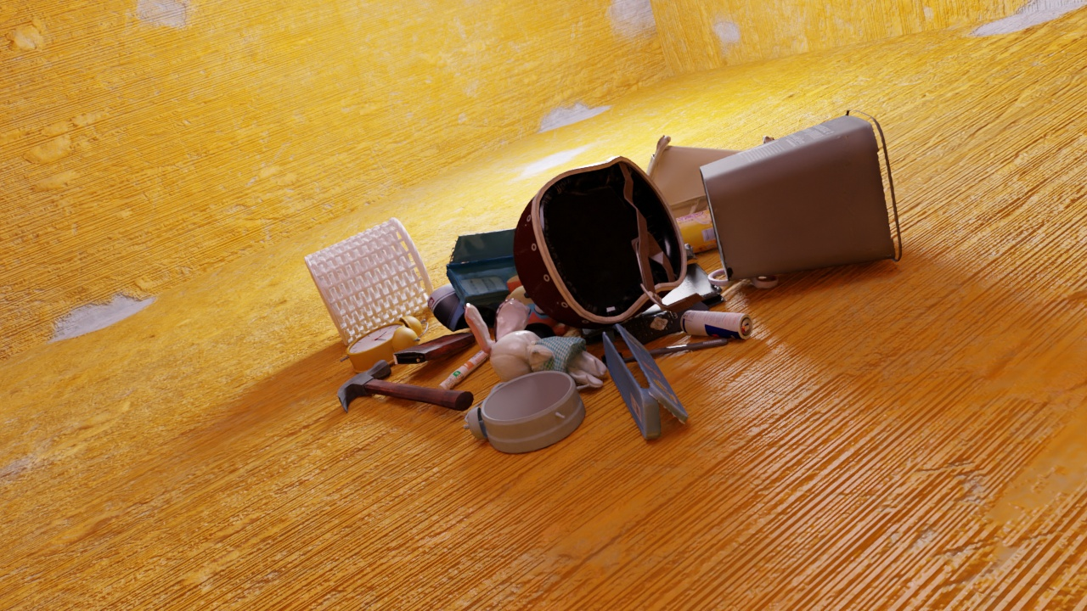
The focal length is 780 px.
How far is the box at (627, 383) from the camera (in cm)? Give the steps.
Opposite edges: (605, 331), (660, 433)
True span across the view: about 13.6 cm
Apparent span = sqrt((660 - 605)^2 + (433 - 331)^2) = 116 px
Depth = focal length * true span / apparent span = 780 * 13.6 / 116 = 91.4 cm
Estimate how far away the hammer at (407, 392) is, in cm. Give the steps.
Opposite edges: (336, 394), (471, 394)
True span across the view: about 19.6 cm
Apparent span = 471 - 336 = 135 px
Depth = focal length * true span / apparent span = 780 * 19.6 / 135 = 113.2 cm
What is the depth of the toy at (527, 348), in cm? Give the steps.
Opposite edges: (464, 306), (602, 384)
True span across the view: about 21.2 cm
Apparent span = sqrt((602 - 464)^2 + (384 - 306)^2) = 159 px
Depth = focal length * true span / apparent span = 780 * 21.2 / 159 = 104.0 cm
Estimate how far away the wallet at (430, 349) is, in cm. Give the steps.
Opposite edges: (396, 362), (474, 336)
True span across the view: about 13.1 cm
Apparent span = sqrt((474 - 396)^2 + (362 - 336)^2) = 82 px
Depth = focal length * true span / apparent span = 780 * 13.1 / 82 = 124.6 cm
